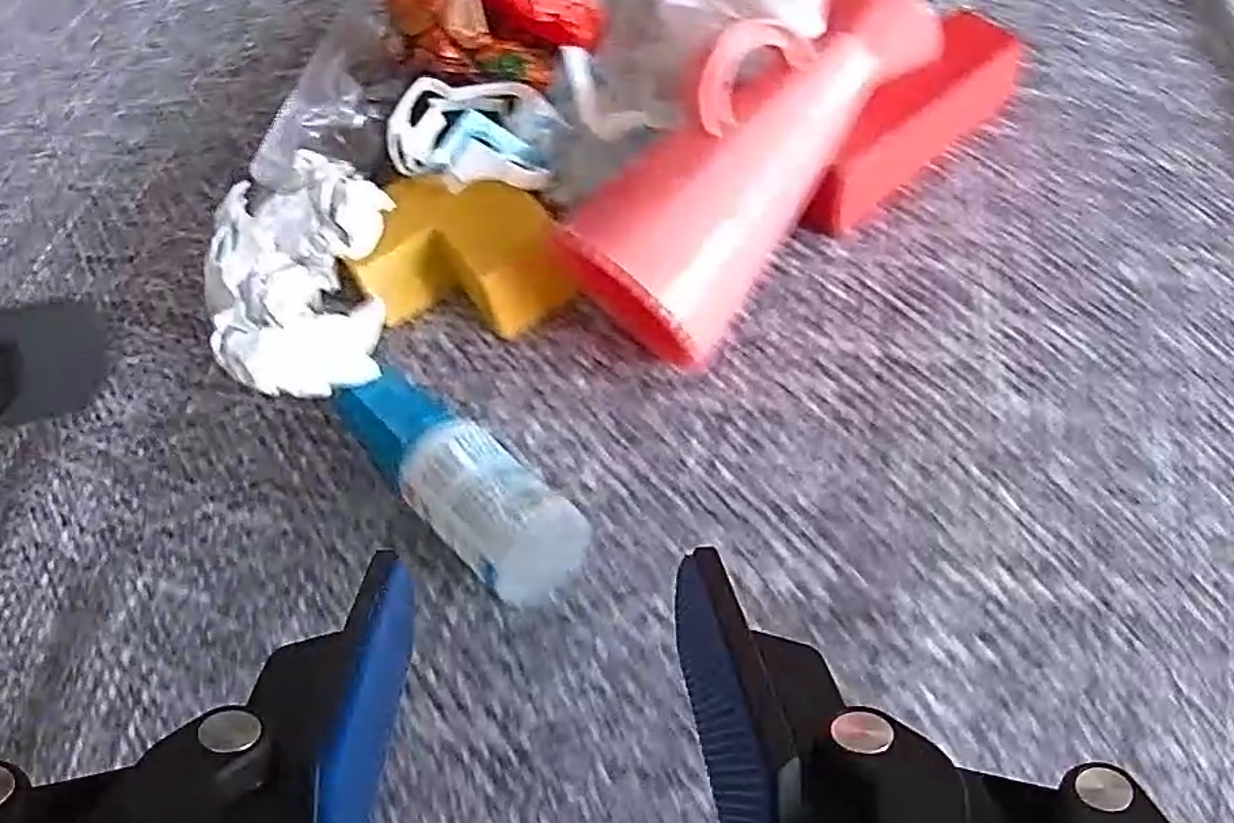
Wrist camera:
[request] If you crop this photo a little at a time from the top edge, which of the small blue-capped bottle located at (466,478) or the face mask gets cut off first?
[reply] The face mask
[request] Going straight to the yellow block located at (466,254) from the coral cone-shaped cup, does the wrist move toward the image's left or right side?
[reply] Left
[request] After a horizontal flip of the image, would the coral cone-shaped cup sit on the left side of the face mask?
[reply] Yes
